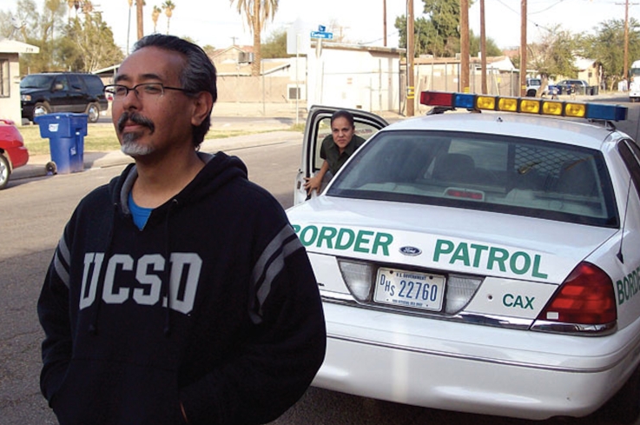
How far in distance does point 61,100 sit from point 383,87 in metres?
20.9

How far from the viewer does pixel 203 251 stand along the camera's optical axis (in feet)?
6.36

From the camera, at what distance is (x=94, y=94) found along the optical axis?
101 ft

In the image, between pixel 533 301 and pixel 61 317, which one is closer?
pixel 61 317

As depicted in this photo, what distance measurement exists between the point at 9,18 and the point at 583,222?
7548 centimetres

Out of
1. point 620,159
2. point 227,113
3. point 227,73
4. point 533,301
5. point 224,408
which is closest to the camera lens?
point 224,408

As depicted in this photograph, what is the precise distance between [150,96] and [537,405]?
237 centimetres

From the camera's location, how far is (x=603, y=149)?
471 cm

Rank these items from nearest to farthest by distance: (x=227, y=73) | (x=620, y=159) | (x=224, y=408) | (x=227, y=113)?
(x=224, y=408) → (x=620, y=159) → (x=227, y=113) → (x=227, y=73)

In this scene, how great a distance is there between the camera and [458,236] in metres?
3.85

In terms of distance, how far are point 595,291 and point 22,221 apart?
27.7 feet

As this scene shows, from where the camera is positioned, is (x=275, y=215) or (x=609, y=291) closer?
(x=275, y=215)

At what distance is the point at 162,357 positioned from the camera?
6.18ft

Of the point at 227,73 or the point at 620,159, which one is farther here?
the point at 227,73

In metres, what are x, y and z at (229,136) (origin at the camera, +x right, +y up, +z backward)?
(-2.87, 2.40, -25.85)

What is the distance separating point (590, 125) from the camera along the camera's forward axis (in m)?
5.60

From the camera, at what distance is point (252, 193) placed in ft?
6.64

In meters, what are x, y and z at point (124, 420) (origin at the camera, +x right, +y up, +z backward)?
(-0.45, -0.48, -1.89)

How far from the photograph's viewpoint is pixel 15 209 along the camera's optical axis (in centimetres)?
1145

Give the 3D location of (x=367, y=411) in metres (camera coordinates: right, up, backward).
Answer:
(0.27, -1.11, -4.55)

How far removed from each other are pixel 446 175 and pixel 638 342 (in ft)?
4.71

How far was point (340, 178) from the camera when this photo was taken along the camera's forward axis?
16.5 feet

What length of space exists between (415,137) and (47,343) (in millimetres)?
3328
